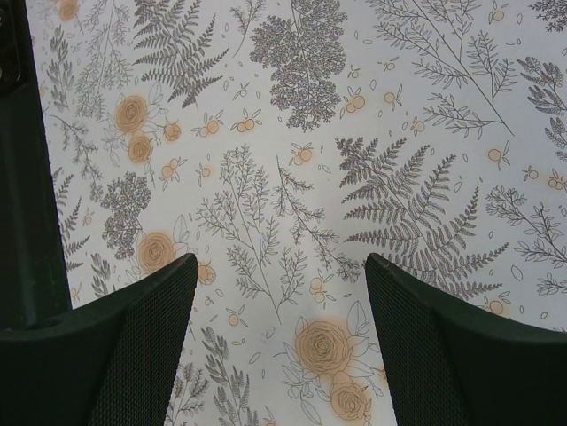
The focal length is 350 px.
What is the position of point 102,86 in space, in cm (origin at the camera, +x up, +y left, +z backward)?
(14.0, 19.5, -37.0)

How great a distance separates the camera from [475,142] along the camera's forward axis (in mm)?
251

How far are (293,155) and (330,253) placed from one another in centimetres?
8.7

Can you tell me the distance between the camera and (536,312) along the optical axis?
0.226 metres

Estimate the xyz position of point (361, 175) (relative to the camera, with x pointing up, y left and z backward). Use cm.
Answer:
(3.3, -6.1, -27.3)

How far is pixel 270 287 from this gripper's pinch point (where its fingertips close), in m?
0.140

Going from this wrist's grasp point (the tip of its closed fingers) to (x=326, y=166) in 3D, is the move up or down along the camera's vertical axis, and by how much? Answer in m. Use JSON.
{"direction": "up", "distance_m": 0.060}

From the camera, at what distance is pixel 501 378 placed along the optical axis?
2.23 inches

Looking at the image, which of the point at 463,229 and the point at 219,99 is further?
the point at 219,99

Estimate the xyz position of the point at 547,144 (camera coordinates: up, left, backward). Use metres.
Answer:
(0.050, -0.182, -0.237)

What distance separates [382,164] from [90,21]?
365 mm

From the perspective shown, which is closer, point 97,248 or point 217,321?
point 217,321

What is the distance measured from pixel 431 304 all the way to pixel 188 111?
0.987ft

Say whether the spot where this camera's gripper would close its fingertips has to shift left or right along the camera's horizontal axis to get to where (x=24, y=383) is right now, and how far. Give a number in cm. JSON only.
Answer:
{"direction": "left", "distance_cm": 4.0}

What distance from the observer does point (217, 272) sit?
30.0 cm

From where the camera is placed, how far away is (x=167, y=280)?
0.113 metres

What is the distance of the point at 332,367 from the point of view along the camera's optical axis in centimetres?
26.1

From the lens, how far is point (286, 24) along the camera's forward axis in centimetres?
31.2

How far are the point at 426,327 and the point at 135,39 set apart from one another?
15.79 inches

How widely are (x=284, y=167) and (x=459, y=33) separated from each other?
0.555 feet

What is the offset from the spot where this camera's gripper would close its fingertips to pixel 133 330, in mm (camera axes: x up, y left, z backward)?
(-10, 37, 61)

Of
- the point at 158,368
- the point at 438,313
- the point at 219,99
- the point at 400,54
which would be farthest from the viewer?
the point at 219,99

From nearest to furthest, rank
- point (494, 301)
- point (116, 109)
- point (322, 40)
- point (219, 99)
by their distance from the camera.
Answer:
point (494, 301) < point (322, 40) < point (219, 99) < point (116, 109)

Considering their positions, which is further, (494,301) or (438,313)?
(494,301)

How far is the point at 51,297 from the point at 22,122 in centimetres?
21.0

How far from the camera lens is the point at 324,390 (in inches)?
10.25

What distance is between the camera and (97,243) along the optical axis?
13.55 inches
